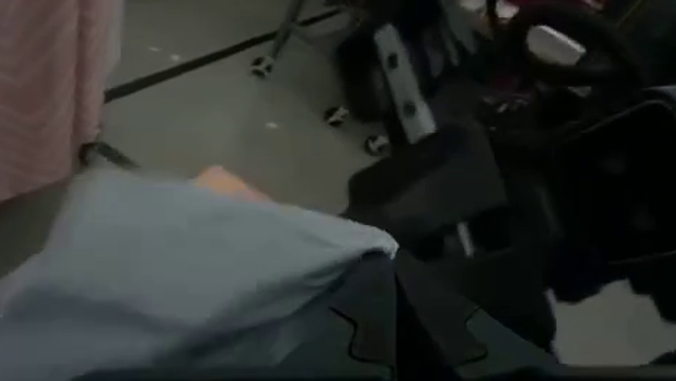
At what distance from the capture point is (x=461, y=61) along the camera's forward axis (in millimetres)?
167

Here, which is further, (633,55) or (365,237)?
(633,55)

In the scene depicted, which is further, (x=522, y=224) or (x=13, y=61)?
(x=13, y=61)

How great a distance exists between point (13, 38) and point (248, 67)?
186.2 centimetres

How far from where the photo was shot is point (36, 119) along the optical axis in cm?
126.4

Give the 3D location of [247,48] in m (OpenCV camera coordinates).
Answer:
(-0.590, -0.927, 3.059)

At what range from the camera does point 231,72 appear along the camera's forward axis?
2.75m

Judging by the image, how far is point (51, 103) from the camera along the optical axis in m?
1.26

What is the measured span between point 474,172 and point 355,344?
9.4 cm

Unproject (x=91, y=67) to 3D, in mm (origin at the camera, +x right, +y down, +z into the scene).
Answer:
(-701, -351, 1341)

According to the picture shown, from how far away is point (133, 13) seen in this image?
2786 mm

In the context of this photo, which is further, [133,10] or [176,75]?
[133,10]

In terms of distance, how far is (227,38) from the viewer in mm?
3057

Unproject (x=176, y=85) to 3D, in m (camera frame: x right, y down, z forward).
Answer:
(-0.829, -0.538, 2.420)

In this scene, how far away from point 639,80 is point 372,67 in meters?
0.10

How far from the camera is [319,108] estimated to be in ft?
9.45

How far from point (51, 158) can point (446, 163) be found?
1521 mm

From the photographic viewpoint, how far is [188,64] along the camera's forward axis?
2619 mm

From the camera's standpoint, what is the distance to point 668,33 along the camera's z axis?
0.570ft

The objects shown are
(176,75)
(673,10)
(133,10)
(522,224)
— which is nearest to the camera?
(522,224)

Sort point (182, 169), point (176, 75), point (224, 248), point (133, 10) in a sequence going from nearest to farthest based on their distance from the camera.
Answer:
point (224, 248)
point (182, 169)
point (176, 75)
point (133, 10)

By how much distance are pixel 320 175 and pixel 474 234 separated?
224.2cm

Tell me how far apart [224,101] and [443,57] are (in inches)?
96.21
